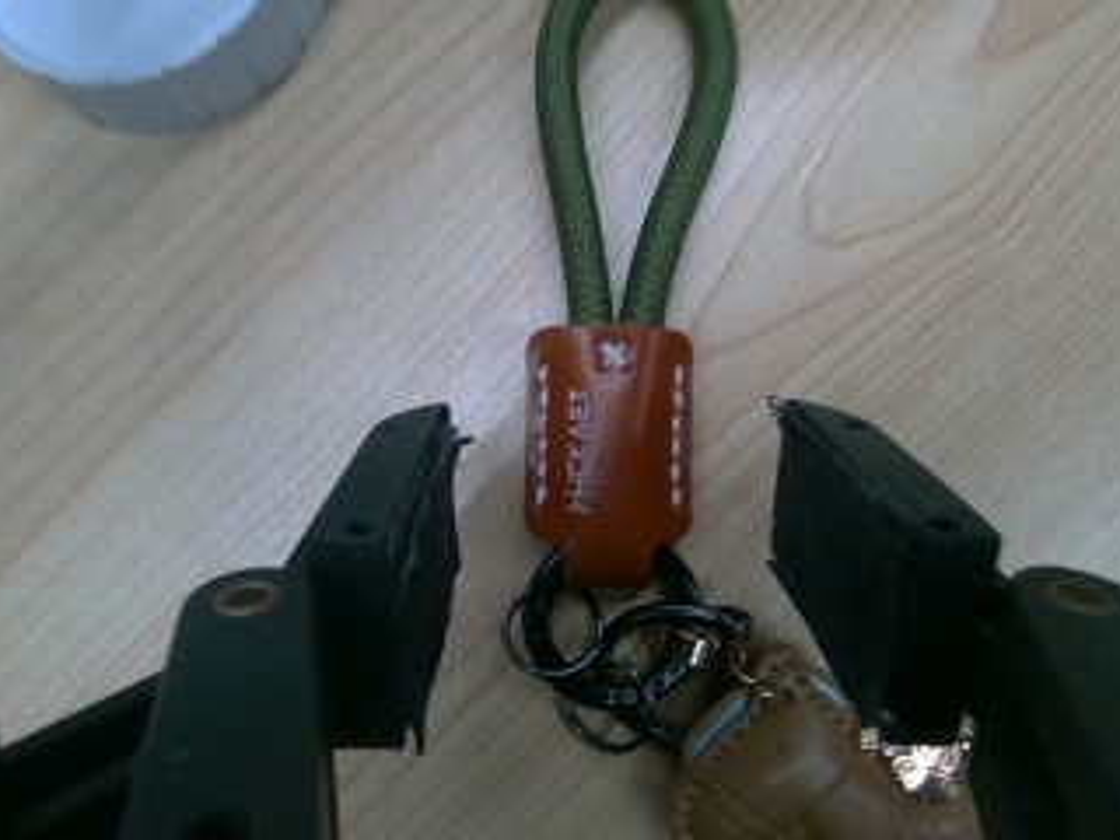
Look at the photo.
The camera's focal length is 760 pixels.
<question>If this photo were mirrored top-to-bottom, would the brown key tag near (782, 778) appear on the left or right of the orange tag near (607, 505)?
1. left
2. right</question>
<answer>2</answer>
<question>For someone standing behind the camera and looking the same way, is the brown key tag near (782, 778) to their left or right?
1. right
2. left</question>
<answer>1</answer>
